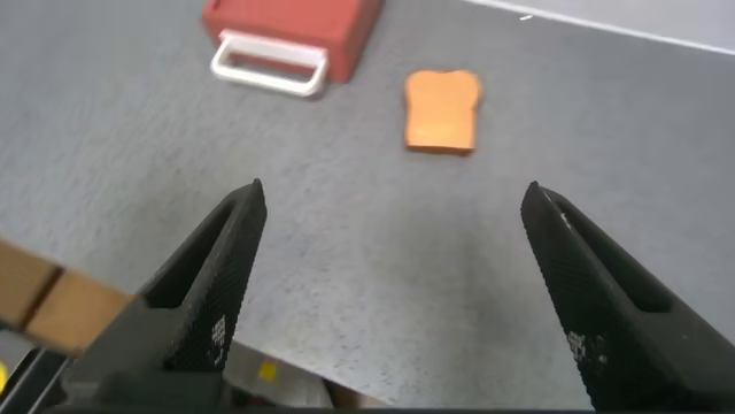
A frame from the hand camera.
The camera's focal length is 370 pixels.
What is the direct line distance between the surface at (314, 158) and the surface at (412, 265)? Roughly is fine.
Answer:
0.18 m.
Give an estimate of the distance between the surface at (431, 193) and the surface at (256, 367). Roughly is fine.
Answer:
0.28 m.
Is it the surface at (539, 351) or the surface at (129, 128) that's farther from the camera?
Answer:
The surface at (129, 128).
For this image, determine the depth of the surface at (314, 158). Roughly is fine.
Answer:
0.47 m.
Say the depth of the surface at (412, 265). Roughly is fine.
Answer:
0.41 m.
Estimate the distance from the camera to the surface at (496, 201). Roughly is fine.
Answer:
0.44 m.
